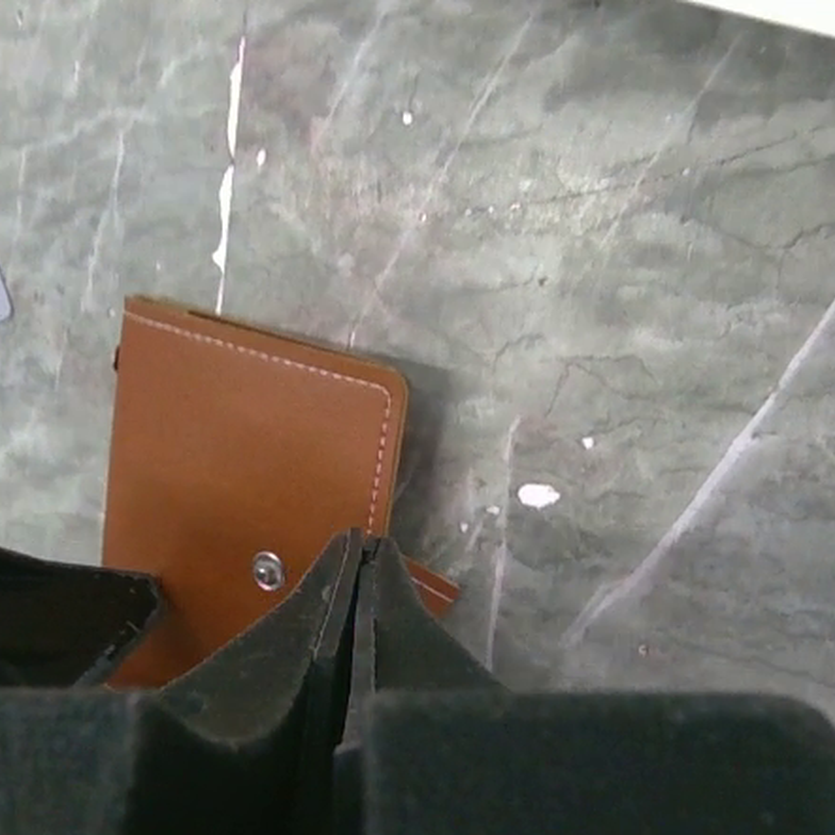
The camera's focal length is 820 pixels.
Prompt: Suppose the wallet and a cup placed at the exact middle of the image trade positions. Which way does the cup travel, left or right? Format: JSON
Response: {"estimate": "left"}

Prompt: Pushing the wallet from its right side in the image, would it travel toward the edge or the middle of the photo? Format: JSON
Response: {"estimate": "the edge"}

